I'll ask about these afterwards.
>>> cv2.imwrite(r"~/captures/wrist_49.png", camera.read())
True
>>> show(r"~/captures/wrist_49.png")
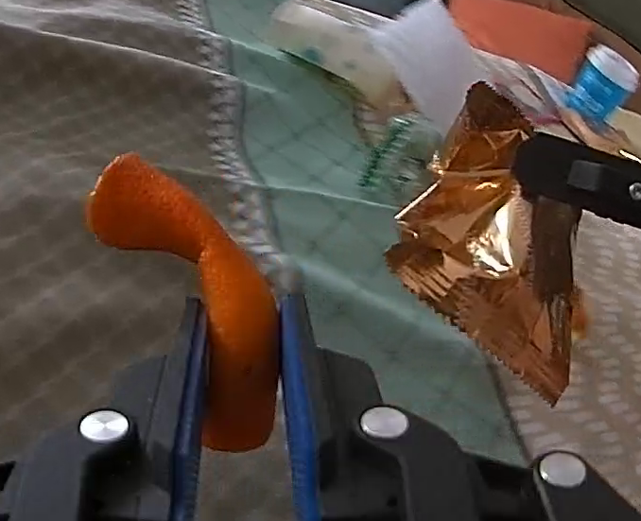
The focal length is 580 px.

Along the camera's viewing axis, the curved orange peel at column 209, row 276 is 126 mm out.
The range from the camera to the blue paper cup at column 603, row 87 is 535 mm.
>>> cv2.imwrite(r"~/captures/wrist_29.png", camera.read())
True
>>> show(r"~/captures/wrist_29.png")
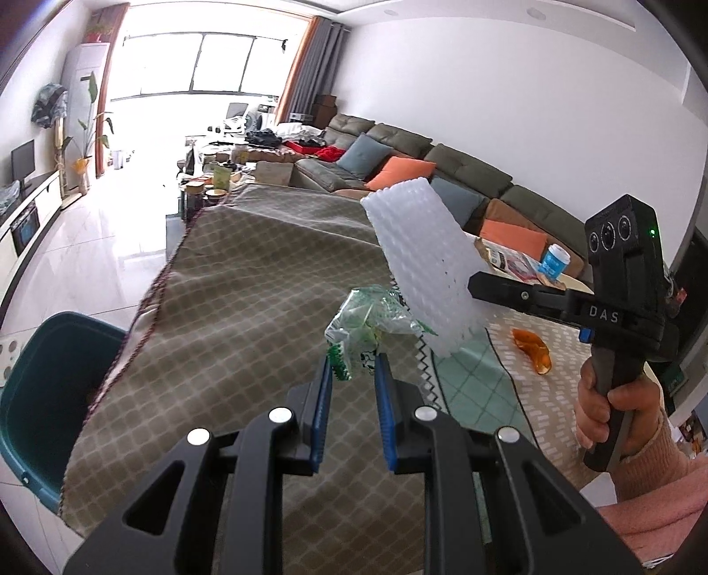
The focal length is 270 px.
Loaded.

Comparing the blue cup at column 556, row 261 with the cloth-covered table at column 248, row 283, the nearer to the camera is the cloth-covered table.
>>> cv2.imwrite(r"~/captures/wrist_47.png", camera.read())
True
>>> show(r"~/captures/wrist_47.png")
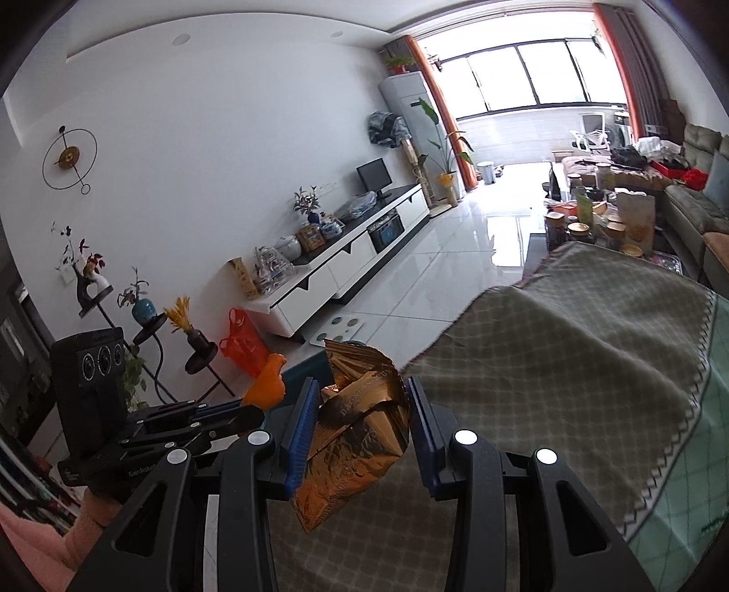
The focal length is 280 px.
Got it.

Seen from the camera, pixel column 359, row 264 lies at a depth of 2025 mm.
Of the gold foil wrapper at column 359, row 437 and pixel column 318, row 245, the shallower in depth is the gold foil wrapper at column 359, row 437.
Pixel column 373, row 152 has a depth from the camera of 2583 mm.
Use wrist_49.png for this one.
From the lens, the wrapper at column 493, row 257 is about 193 mm away.
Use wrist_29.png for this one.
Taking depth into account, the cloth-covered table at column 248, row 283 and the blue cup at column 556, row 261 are 602 mm apart.
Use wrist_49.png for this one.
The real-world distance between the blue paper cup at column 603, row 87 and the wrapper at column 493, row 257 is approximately 449 mm.
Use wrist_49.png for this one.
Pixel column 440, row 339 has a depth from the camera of 238 mm.
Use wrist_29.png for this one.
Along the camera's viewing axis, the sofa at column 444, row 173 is 1767 mm out.
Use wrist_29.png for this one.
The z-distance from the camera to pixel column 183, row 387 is 122 mm.
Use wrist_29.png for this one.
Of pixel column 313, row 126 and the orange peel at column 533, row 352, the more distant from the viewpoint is pixel column 313, row 126.
